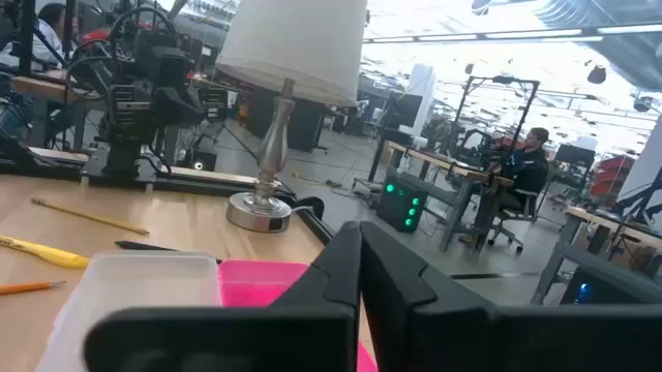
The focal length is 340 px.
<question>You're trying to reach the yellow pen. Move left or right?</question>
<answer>Left.</answer>
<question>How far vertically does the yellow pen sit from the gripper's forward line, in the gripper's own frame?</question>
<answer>Down by 0.161 metres.</answer>
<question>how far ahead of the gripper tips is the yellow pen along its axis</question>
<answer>0.237 metres.</answer>
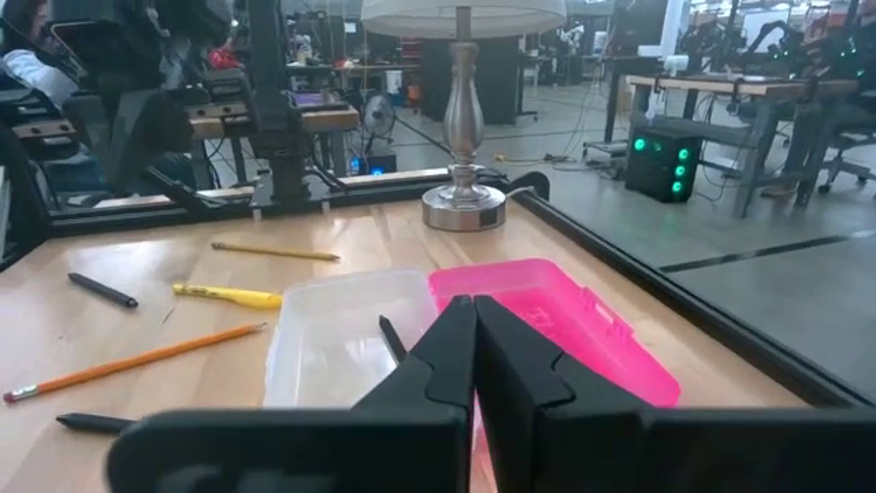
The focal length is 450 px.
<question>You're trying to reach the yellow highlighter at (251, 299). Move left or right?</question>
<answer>Left.</answer>
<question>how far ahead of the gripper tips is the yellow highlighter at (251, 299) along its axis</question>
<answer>0.309 metres.</answer>
